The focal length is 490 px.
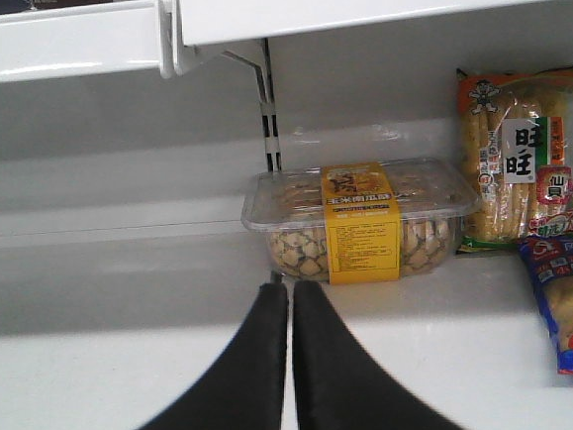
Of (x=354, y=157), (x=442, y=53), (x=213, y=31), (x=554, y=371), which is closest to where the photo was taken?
(x=213, y=31)

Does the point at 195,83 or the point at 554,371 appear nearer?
the point at 554,371

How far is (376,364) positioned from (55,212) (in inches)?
26.52

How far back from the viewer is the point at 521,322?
0.45 m

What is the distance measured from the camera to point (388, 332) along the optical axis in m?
0.47

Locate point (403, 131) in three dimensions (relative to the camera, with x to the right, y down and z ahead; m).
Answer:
(0.148, -0.106, 0.604)

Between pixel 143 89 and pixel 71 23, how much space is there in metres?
0.38

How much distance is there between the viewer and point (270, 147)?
61.9 centimetres

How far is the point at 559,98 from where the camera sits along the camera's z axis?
1.747 feet

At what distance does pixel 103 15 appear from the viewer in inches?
8.61

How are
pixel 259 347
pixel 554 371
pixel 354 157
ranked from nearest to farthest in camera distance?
pixel 259 347, pixel 554 371, pixel 354 157

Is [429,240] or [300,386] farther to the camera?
[429,240]

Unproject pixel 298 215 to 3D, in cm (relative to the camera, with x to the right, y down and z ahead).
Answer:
(1.3, 0.0, 50.0)

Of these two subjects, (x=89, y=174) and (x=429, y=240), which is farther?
(x=89, y=174)

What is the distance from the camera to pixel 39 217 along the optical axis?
0.67 m

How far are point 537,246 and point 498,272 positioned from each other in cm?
5.1

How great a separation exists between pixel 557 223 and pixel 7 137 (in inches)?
26.57

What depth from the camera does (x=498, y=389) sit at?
0.39 m

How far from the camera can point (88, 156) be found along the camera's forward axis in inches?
24.73

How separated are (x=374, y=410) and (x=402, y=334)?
0.42 meters

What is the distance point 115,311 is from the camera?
52.0cm

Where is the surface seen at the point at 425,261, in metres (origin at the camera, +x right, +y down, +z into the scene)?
(0.153, 0.051, 0.533)

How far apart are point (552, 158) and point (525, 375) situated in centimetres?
25.7
